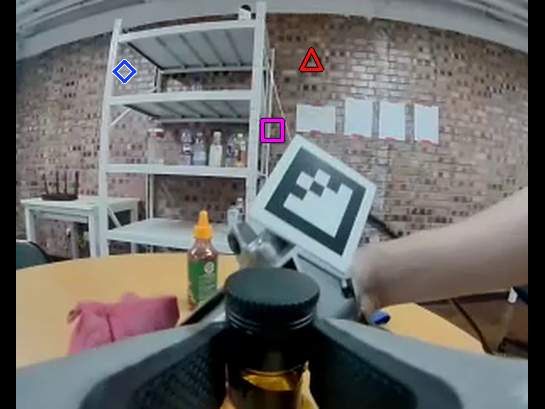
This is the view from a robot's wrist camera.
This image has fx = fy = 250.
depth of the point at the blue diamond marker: 1.99 m
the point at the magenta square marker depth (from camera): 1.93 m
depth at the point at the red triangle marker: 1.85 m
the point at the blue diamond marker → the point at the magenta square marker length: 1.49 m
